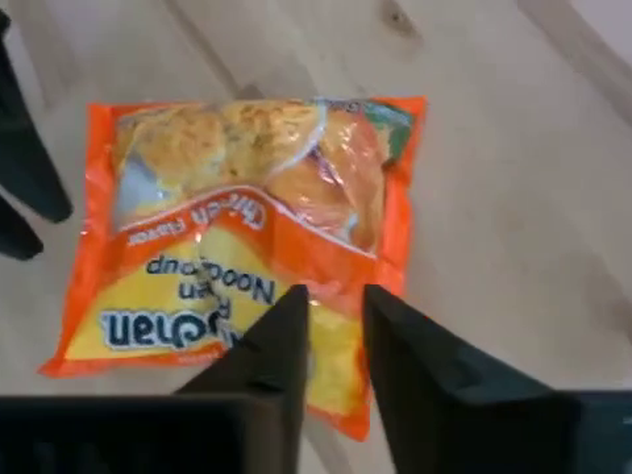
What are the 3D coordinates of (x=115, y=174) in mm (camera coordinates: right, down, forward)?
(-84, -26, 176)

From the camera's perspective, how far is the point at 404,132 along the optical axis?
0.156m

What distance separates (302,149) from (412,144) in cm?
4.4

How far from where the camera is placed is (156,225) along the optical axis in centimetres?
16.5

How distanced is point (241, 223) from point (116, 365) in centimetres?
7.6

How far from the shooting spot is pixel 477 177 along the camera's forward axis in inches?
6.42

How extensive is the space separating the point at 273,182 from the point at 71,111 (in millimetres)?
140

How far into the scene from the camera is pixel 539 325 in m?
0.157

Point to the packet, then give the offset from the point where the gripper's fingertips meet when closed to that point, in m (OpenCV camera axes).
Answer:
[241, 250], offset (-0.033, -0.013, 0.038)

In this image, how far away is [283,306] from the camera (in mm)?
91

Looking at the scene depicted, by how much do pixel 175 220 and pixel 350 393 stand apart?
89 millimetres

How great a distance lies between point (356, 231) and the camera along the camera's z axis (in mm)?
145

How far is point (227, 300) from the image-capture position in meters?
0.149

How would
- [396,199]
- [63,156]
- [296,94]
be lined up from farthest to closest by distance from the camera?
[63,156] → [296,94] → [396,199]

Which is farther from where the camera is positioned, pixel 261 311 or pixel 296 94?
pixel 296 94

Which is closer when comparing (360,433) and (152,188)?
(360,433)

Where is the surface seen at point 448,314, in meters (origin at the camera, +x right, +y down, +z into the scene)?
(0.050, 0.029, 0.165)

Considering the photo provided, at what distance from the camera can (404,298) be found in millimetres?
170
